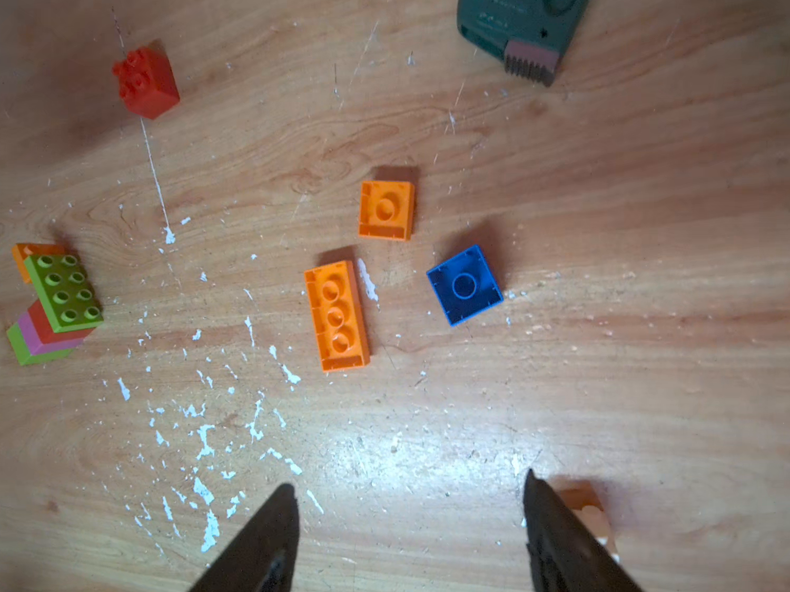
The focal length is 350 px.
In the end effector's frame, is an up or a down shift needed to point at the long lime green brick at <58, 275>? down
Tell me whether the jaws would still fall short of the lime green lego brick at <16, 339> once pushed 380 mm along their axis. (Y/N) N
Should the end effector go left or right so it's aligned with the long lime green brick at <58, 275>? left
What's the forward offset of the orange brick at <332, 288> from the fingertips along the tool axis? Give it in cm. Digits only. 14.7
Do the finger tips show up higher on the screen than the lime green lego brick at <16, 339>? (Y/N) N
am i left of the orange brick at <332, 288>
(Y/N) N
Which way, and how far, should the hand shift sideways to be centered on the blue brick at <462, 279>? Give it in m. right 0.027
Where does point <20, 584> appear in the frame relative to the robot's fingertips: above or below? below
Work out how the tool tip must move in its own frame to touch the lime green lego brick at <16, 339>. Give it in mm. left 345; down 78; forward 194
